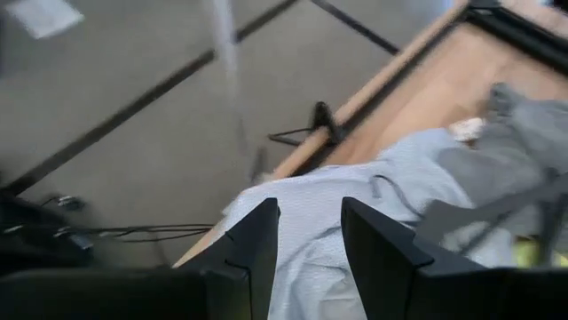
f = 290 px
Range to the point at (374, 260)?
[A] 0.04 m
[B] 0.08 m
Answer: B
Along the viewing direction, how far away is the point at (35, 87)?
[A] 1.42 m
[B] 0.43 m
[C] 0.78 m
[D] 0.23 m
Answer: A
The point at (23, 66) and the point at (504, 130): which one is nearer to the camera?
[A] the point at (504, 130)
[B] the point at (23, 66)
Answer: A
Relative to the camera, is the point at (499, 174) nearer than the point at (426, 16)?
[A] Yes
[B] No
Answer: A
